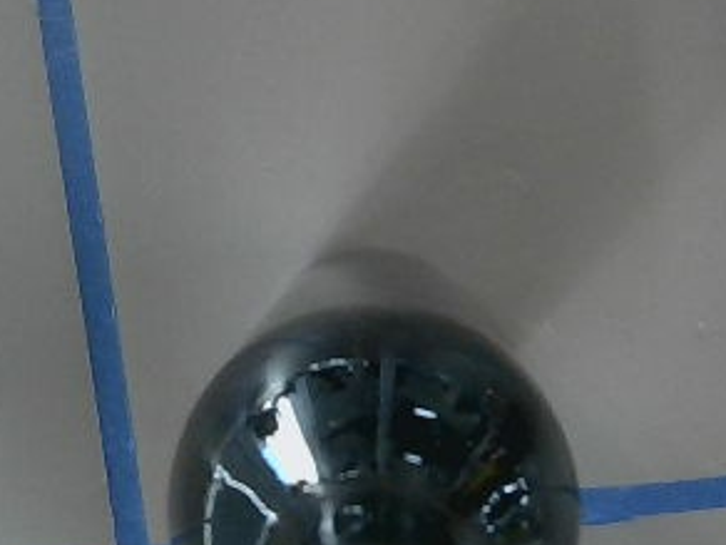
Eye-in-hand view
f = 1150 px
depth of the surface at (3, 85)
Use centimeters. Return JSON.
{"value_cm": 34.4}
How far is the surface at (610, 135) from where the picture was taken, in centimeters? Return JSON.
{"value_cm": 34.1}
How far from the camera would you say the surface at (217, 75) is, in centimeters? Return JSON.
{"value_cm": 34.2}
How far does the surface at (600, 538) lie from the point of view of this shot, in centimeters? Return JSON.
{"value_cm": 35.6}
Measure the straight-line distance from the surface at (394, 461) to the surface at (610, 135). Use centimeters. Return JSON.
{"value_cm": 18.8}
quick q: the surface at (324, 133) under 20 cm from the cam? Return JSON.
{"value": false}
